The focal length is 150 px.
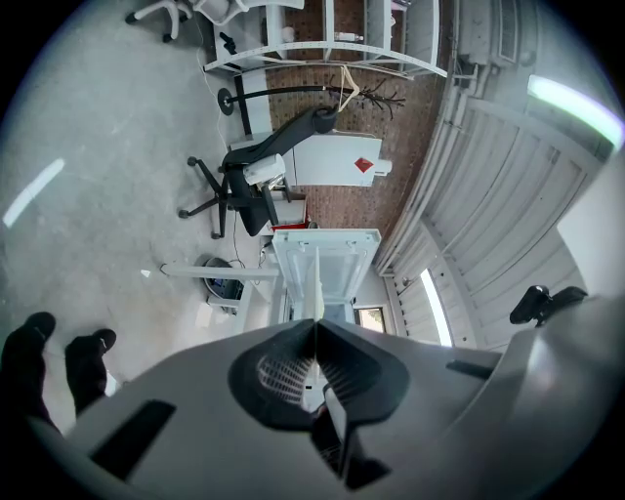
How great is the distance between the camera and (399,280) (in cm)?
292.5

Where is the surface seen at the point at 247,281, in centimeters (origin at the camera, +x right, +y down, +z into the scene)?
(-29.4, 15.5, 59.6)

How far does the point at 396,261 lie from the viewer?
10.089ft

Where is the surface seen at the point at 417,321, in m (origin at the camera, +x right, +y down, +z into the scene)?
(1.878, 1.386, 2.188)

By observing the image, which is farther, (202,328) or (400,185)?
(400,185)

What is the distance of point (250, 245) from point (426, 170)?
2.487 metres

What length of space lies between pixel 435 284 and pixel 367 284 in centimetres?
179.0

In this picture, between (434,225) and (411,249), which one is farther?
(411,249)

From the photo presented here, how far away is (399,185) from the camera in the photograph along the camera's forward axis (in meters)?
1.928

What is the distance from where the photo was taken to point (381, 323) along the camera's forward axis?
9.342 feet

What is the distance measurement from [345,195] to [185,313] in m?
2.236

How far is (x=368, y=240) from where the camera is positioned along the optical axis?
0.291 meters

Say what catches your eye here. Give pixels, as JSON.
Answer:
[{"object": "plate", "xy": [317, 292]}]

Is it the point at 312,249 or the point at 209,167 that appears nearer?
the point at 312,249

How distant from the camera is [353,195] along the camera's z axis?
210.0 centimetres

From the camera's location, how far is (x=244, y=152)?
69.5 cm

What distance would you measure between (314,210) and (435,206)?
1.926 meters

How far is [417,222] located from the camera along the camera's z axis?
2182 mm
